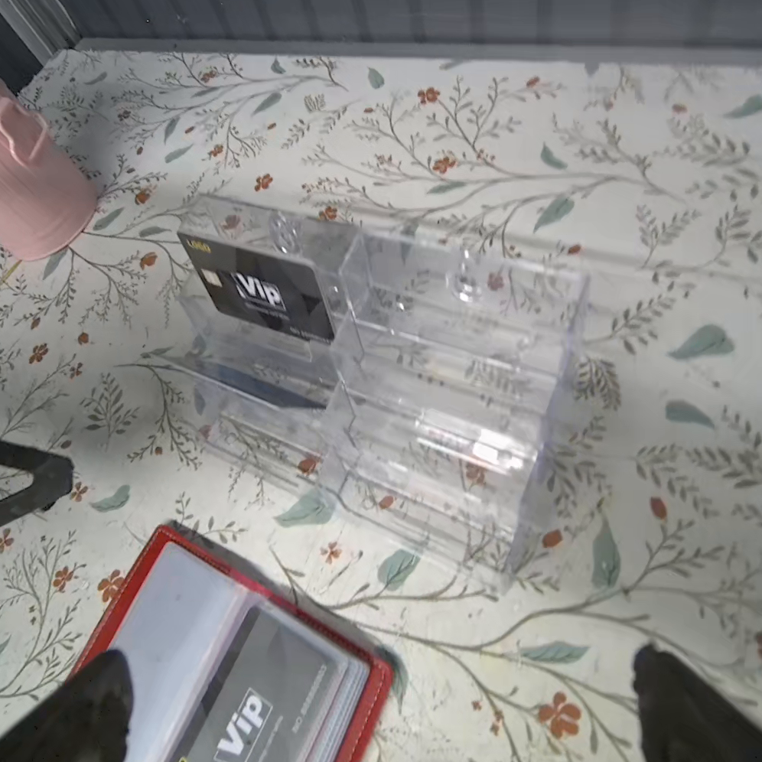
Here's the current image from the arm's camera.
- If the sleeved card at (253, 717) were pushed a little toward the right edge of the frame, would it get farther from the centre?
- No
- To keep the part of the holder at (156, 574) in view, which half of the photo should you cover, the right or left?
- Right
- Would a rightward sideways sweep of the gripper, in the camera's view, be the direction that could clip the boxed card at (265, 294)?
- No
